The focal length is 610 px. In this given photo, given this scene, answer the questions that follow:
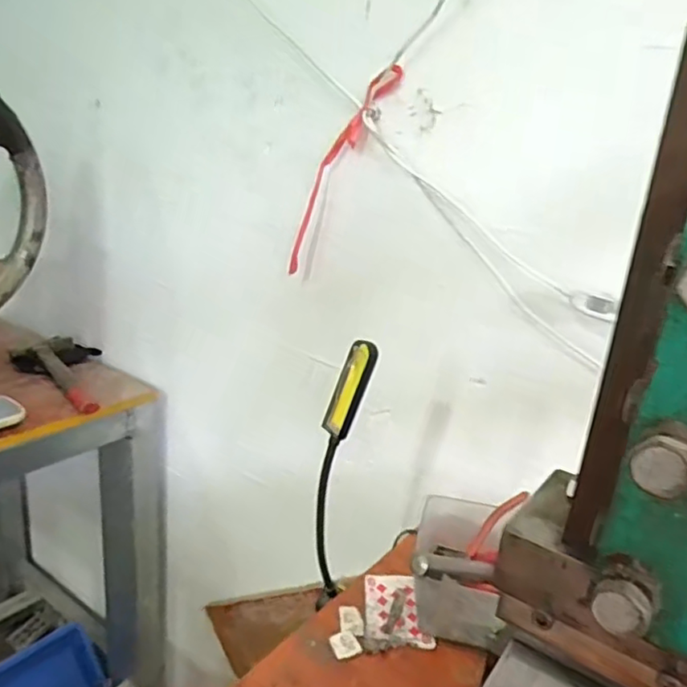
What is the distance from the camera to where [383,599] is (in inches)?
22.10

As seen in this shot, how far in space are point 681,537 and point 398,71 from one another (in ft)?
1.823

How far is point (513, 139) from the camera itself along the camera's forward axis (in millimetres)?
655

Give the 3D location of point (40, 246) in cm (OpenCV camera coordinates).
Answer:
(-44.0, -14.1, 88.8)

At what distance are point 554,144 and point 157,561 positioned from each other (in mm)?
912

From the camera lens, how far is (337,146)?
2.205 ft

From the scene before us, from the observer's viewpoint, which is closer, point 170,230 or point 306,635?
point 306,635

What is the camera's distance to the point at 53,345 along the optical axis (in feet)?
3.392

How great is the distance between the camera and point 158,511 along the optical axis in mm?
1039

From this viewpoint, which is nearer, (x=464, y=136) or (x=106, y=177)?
(x=464, y=136)

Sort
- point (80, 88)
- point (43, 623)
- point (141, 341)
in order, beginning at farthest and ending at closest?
point (43, 623) > point (141, 341) > point (80, 88)

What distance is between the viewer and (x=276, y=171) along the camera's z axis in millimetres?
769

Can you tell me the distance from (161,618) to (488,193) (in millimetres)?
928

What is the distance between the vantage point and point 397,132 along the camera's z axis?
643 millimetres

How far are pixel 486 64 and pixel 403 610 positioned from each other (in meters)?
0.527

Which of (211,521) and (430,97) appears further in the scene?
(211,521)

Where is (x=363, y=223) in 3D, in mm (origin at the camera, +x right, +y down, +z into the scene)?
(24, -141, 720)

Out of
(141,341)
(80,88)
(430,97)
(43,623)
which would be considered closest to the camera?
(430,97)

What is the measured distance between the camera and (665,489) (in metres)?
0.179

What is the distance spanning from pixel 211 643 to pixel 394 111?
97.2cm

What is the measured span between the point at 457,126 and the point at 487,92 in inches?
1.69

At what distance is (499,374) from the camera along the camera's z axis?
670 mm

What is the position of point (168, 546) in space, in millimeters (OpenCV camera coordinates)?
(-305, 354, 1066)
